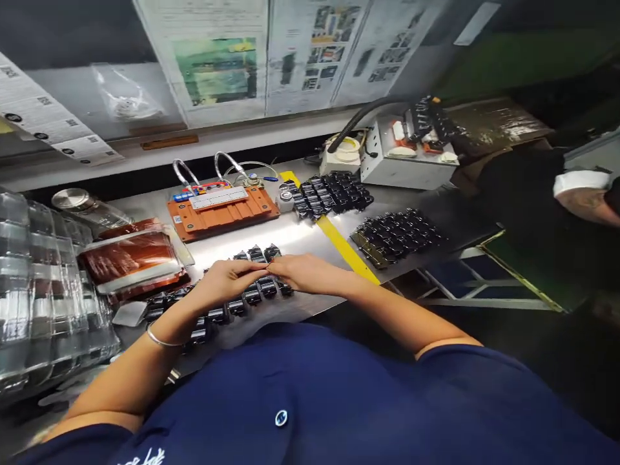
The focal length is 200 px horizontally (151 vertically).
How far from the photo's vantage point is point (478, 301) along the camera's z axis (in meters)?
0.961

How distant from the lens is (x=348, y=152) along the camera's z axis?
754 millimetres

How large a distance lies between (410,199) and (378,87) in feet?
1.684

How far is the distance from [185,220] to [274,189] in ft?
1.116

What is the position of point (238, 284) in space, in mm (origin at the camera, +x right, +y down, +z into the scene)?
(-101, 97, 279)

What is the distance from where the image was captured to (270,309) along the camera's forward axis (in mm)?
568

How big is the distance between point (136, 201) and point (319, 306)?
76.4 centimetres

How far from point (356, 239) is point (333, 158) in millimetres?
382

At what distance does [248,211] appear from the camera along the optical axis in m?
0.609

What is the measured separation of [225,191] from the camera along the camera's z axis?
0.594 m

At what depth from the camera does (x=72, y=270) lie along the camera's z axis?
0.405 m

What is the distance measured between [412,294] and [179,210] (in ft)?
4.827

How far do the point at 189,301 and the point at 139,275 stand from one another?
373 millimetres

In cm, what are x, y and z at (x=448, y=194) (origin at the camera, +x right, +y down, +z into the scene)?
(56.9, -21.3, 92.3)

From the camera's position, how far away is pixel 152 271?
490 millimetres

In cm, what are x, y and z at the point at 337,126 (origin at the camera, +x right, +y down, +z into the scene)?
(9.5, -50.4, 73.9)

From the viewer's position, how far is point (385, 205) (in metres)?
0.832

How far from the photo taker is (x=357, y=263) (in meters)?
0.686
